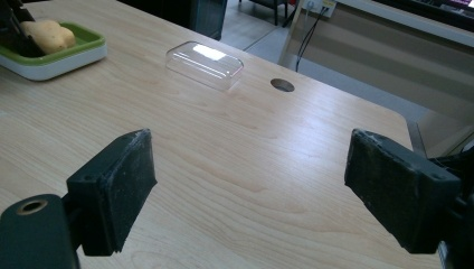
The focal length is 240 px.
Where along the depth axis is the lid at pixel (206, 64), counting from the camera?
Options: 16.6 inches | 31.9 inches
Answer: 16.6 inches
What is the direct line distance between the lid at pixel (206, 64) and the soap at pixel (47, 34)?
Options: 58.8 inches | 31.4 inches | 8.9 inches | 16.7 inches
Answer: 8.9 inches
